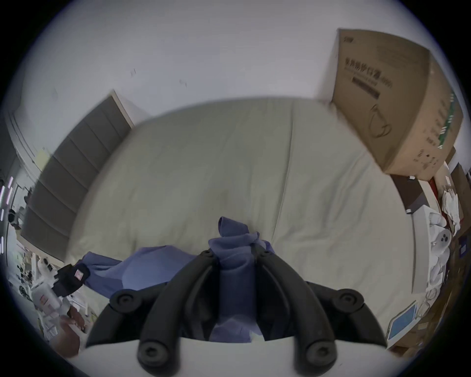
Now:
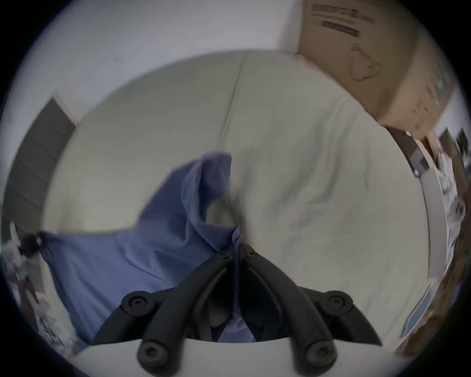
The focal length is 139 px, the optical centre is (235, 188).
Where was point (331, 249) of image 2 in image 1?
[330, 245]
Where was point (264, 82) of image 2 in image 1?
[307, 142]
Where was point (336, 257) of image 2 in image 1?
[333, 250]
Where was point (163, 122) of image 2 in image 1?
[244, 161]
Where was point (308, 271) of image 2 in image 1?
[318, 253]
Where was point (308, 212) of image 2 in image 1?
[321, 226]
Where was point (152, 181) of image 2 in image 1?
[242, 198]
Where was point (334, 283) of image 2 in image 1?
[331, 263]
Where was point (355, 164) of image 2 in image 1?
[352, 205]
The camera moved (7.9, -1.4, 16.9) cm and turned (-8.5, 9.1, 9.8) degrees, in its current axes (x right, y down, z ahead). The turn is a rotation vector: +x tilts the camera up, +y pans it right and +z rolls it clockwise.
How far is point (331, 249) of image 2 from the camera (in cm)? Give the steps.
In image 1: (330, 245)
Lens distortion: too large to triangulate
Depth ≈ 11.7 cm
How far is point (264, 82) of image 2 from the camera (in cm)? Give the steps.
In image 1: (307, 142)
Lens distortion: too large to triangulate
Depth ≈ 25.1 cm
